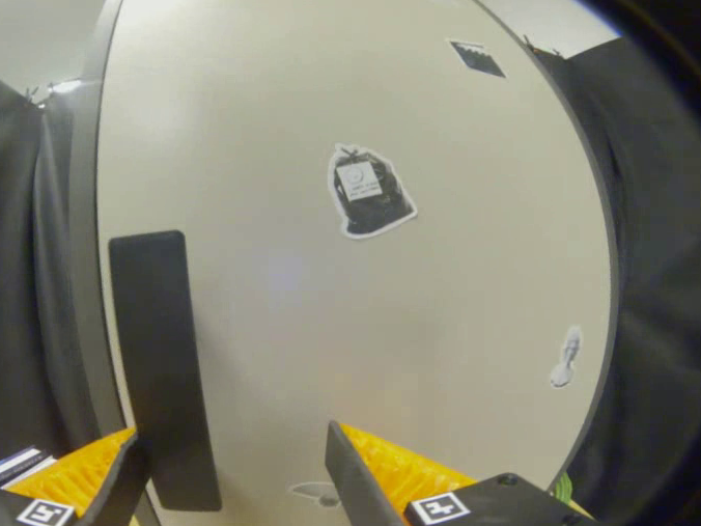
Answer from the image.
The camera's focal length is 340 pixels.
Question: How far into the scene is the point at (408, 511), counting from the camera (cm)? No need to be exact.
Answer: Approximately 7 centimetres

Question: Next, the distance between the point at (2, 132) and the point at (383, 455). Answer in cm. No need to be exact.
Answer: Approximately 93 centimetres

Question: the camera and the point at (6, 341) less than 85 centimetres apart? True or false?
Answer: True

